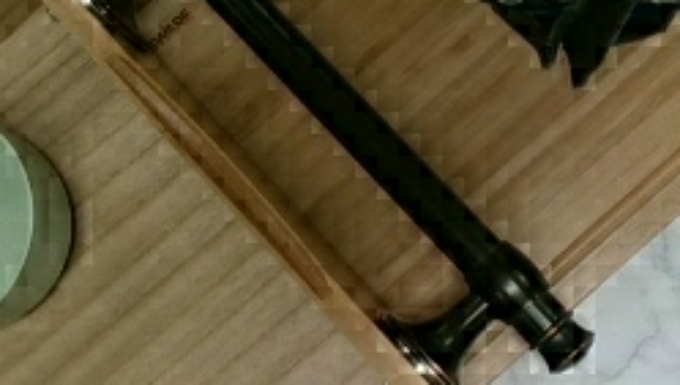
<question>Of the long black bar handle at (x=356, y=132) and point (x=400, y=236), which one is farther from the camera? Answer in JSON.</question>
<answer>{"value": "point (x=400, y=236)"}</answer>
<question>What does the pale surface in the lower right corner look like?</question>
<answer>It is whitish with grey, marble-like veining.</answer>
<question>Distance of the point at (x=656, y=126) from the lens in meters? Answer in JSON.</question>
<answer>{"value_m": 0.425}</answer>
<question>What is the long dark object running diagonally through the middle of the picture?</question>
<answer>A black bar handle</answer>
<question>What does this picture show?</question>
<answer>A close view of a wooden board or tray with a long dark bar handle on it, with a pale green round object at the left edge and a marbled surface at the lower right.</answer>
<question>Camera-to-point (x=460, y=263) range in meters? Answer in JSON.</question>
<answer>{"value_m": 0.361}</answer>
